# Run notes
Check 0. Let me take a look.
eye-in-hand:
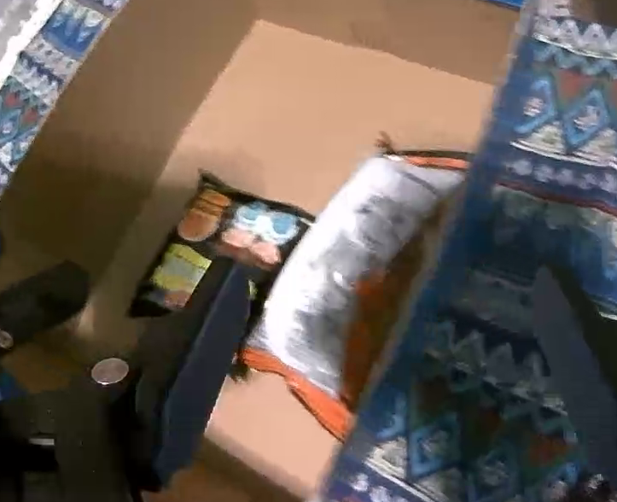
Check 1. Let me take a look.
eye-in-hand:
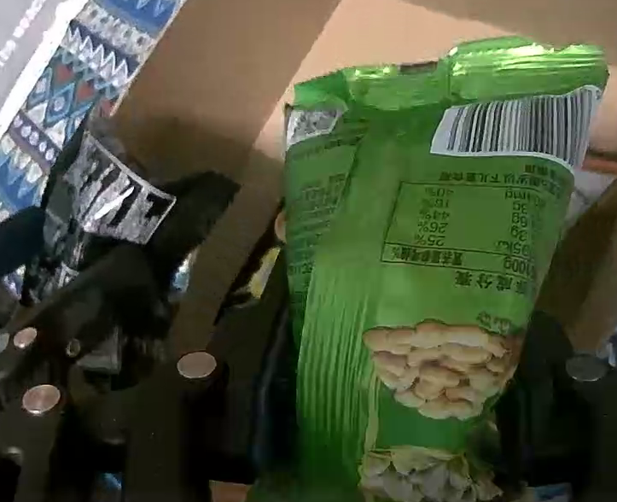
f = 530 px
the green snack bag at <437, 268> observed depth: 8 cm.
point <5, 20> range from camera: 41 cm.
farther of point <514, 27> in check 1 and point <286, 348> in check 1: Point <514, 27> in check 1.
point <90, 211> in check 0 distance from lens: 33 cm.
